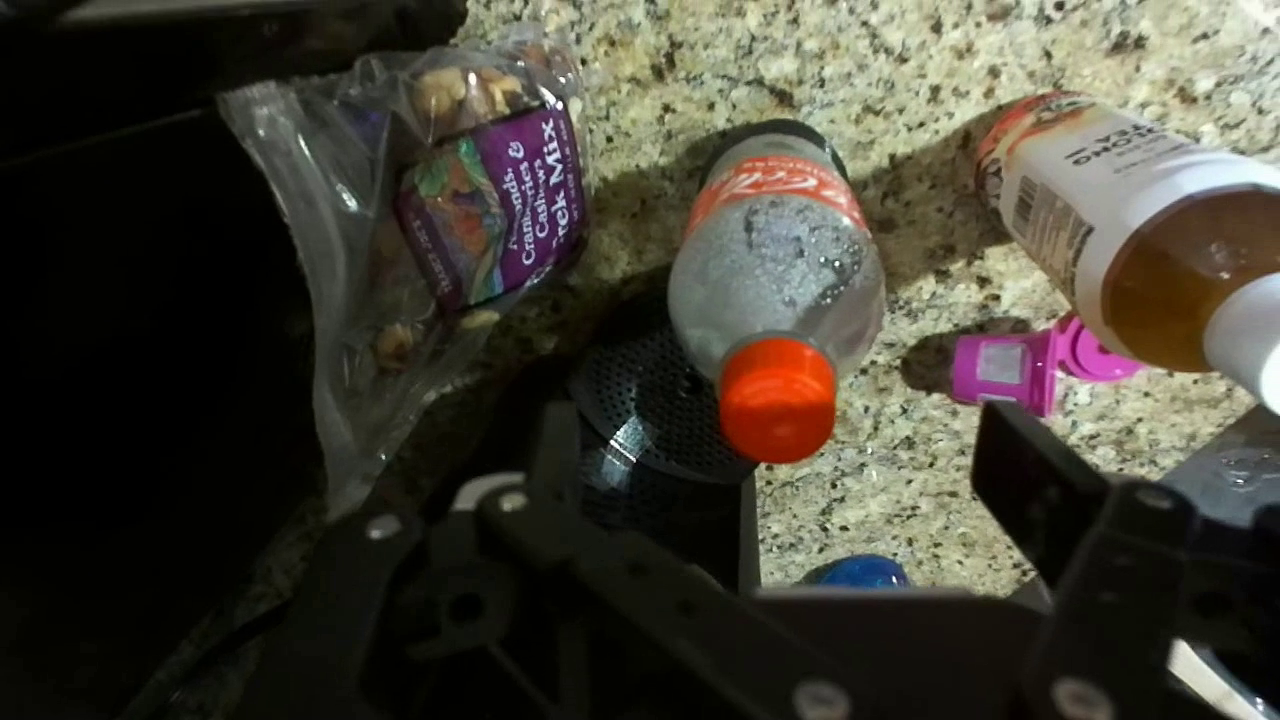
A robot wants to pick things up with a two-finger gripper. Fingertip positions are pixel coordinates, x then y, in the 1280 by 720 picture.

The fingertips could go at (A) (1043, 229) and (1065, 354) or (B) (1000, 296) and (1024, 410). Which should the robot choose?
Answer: B

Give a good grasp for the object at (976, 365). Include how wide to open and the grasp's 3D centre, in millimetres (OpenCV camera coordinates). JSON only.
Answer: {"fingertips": [[990, 314], [1007, 400]], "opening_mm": 52, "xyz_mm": [183, -2, 379]}

